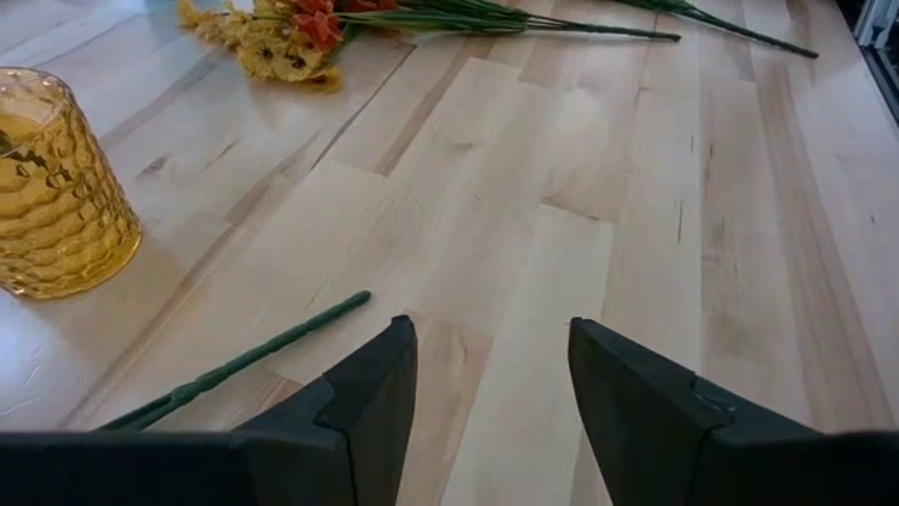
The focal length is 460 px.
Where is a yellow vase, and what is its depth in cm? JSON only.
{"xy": [70, 225], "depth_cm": 18.6}
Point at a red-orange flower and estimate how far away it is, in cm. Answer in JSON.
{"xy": [319, 26], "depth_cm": 32.1}
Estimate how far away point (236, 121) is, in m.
0.291
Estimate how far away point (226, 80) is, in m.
0.320
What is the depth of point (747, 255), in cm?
24.3
